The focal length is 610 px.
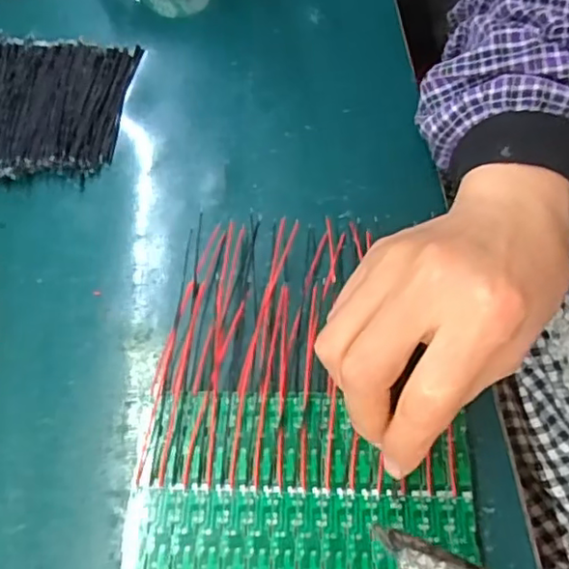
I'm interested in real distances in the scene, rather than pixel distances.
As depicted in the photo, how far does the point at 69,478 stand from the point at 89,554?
3.5cm

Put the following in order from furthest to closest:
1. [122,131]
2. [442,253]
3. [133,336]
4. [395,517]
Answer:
[122,131] → [133,336] → [395,517] → [442,253]

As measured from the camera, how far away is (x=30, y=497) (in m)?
0.309

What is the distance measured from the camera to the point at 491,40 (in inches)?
12.33

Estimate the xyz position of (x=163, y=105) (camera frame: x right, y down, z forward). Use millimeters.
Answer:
(-78, -116, 384)

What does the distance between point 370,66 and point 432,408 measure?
24.4 centimetres

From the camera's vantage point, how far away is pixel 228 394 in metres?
0.304

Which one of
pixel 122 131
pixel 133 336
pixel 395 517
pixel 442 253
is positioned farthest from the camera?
pixel 122 131

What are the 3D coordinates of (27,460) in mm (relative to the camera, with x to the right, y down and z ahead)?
(-126, 84, 316)

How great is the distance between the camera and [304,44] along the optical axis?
0.393 meters

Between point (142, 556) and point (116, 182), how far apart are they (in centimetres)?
20.2

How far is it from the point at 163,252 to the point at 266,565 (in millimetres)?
165

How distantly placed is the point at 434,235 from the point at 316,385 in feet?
0.311

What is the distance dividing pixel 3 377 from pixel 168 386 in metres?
0.093

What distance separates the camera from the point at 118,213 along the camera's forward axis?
1.180 ft

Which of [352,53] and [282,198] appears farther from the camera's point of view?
[352,53]

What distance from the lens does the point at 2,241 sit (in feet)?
1.187

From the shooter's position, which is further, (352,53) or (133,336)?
(352,53)

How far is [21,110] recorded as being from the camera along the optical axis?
0.375 metres

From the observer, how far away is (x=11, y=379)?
33.1 cm

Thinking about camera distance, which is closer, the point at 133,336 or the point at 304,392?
the point at 304,392

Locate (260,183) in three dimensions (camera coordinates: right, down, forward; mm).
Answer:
(-14, -62, 359)

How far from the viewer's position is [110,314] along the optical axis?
0.337 m
